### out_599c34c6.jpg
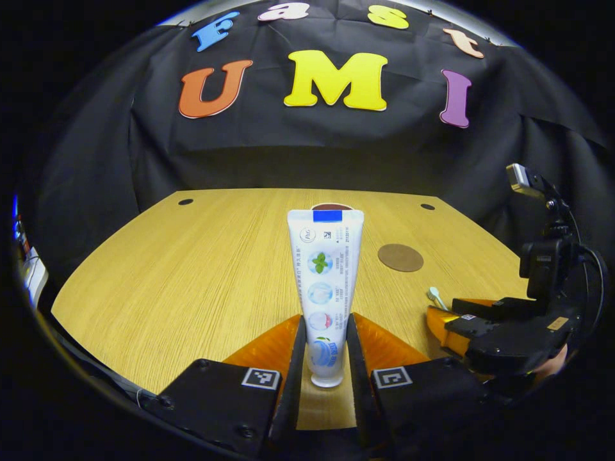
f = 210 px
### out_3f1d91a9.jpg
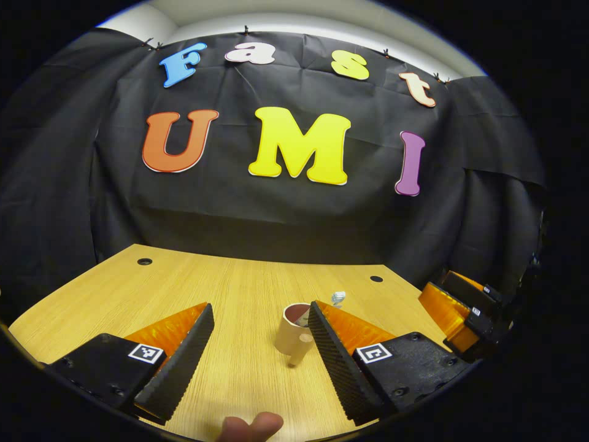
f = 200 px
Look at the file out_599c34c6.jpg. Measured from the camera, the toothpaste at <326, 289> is 10.8 centimetres away.
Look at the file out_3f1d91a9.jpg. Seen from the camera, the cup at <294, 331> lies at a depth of 25.7 centimetres.
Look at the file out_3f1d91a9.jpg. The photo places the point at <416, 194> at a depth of 70.2 centimetres.
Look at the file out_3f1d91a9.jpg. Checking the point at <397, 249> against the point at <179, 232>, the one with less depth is the point at <179, 232>.
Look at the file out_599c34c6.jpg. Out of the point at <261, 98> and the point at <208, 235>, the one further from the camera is the point at <261, 98>.
